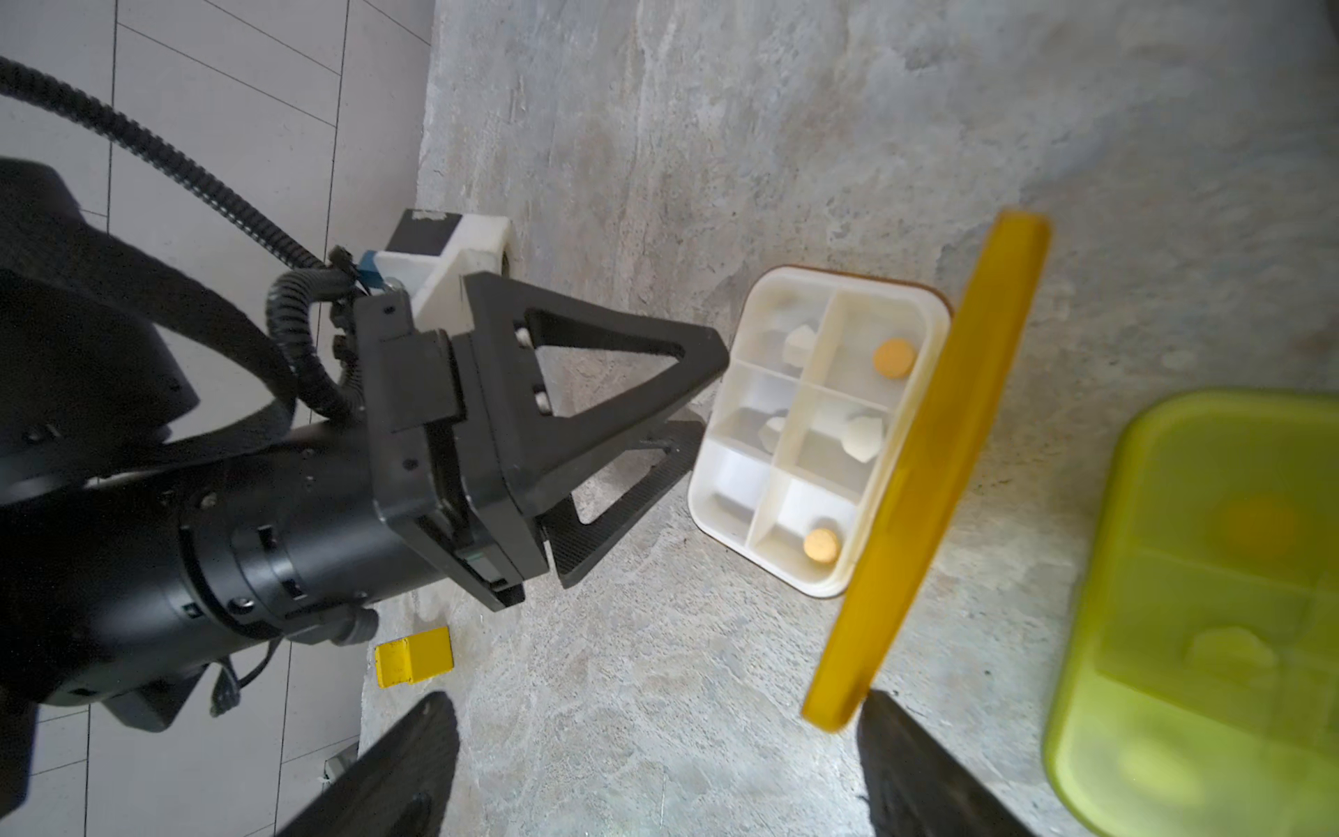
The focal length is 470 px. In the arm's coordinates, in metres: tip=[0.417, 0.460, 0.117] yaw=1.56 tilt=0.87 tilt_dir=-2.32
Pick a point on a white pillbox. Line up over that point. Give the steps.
White pillbox: at (811, 427)
Where the gripper would land: (830, 614)
Gap right in the image ≈ 0.000 m
Gap up in the image ≈ 0.062 m
Image right, in the arm's axes = (cos(yaw), sin(yaw)) = (cos(1.56), sin(1.56)) = (0.011, 1.000)
Image up, in the arm's axes = (-sin(yaw), cos(yaw)) = (-1.000, 0.011)
Move = gap right · image right + gap up · image up = 0.000 · (0.011, 1.000) + 0.062 · (-1.000, 0.011) = (-0.062, 0.001) m
Target = tip + move = (0.417, 0.460) + (-0.062, 0.001) = (0.355, 0.461) m
Length of the move = √((-0.062)² + 0.001²) = 0.062 m
Lined up already (within 0.02 m)? 0.062 ≥ 0.02, so no
